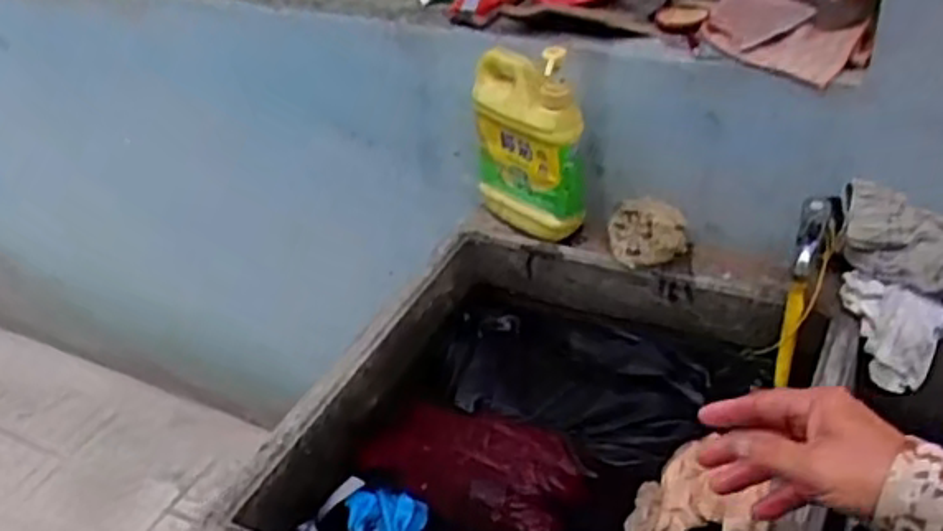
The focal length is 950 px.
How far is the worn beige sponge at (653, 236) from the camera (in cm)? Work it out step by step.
Endpoints: (607, 233), (687, 233)
Physical span ≈ 9.8 cm
Span in the image = 687 - 607 = 80 px
Depth = focal length · physical span / span in the image = 950 · 9.8 / 80 = 116.4 cm
